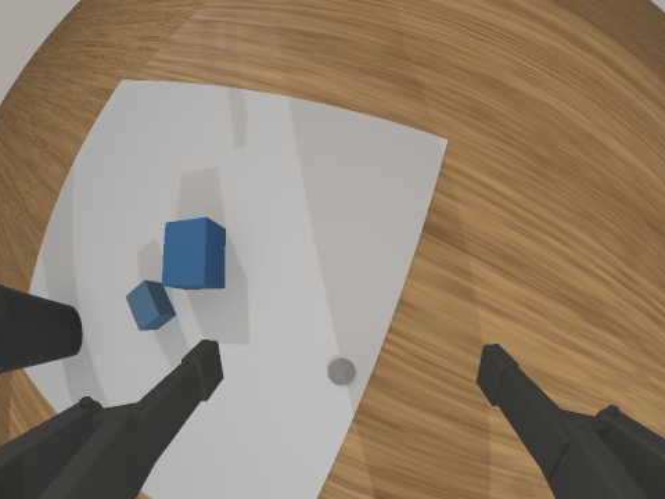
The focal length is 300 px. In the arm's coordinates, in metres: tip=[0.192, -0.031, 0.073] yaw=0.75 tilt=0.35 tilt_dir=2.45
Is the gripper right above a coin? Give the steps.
Coin: at (341, 372)
Spot straight below the gripper: (356, 343)
Gap right in the image ~ -0.011 m
Gap up in the image ~ -0.022 m
Image right, in the arm's axes = (cos(yaw), sin(yaw)) = (cos(0.75), sin(0.75)) = (0.732, 0.682)
Image up, in the arm's axes = (-sin(yaw), cos(yaw)) = (-0.682, 0.732)
Move = gap right * image right + gap up * image up = -0.011 * (0.732, 0.682) + (-0.022) * (-0.682, 0.732) = (0.007, -0.024) m
New position = tip + move = (0.192, -0.031) + (0.007, -0.024) = (0.199, -0.055) m
Length of the move = sqrt(0.007**2 + (-0.024)**2) = 0.025 m
Lined up (within 0.02 m)? 0.025 >= 0.02, so no
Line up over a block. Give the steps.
Block: at (194, 254)
Spot straight below the gripper: (356, 343)
Gap right in the image ~ -0.112 m
Gap up in the image ~ 0.057 m
Image right, in the arm's axes = (cos(yaw), sin(yaw)) = (cos(0.75), sin(0.75)) = (0.732, 0.682)
Image up, in the arm's axes = (-sin(yaw), cos(yaw)) = (-0.682, 0.732)
Move = gap right * image right + gap up * image up = -0.112 * (0.732, 0.682) + 0.057 * (-0.682, 0.732) = (-0.121, -0.035) m
New position = tip + move = (0.192, -0.031) + (-0.121, -0.035) = (0.071, -0.066) m
Length of the move = sqrt((-0.121)**2 + (-0.035)**2) = 0.126 m
Lined up to begin with (within 0.02 m)? 0.126 >= 0.02, so no
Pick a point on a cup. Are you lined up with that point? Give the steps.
Cup: at (31, 329)
Spot straight below the gripper: (356, 343)
Gap right in the image ~ -0.271 m
Gap up in the image ~ -0.017 m, after correcting for the viewing angle (in raw pixels, the point is above the landing spot)
Image right, in the arm's axes = (cos(yaw), sin(yaw)) = (cos(0.75), sin(0.75)) = (0.732, 0.682)
Image up, in the arm's axes = (-sin(yaw), cos(yaw)) = (-0.682, 0.732)
Move = gap right * image right + gap up * image up = -0.271 * (0.732, 0.682) + (-0.017) * (-0.682, 0.732) = (-0.187, -0.197) m
New position = tip + move = (0.192, -0.031) + (-0.187, -0.197) = (0.005, -0.228) m
Length of the move = sqrt((-0.187)**2 + (-0.197)**2) = 0.272 m
Lined up (within 0.02 m)? 0.272 >= 0.02, so no
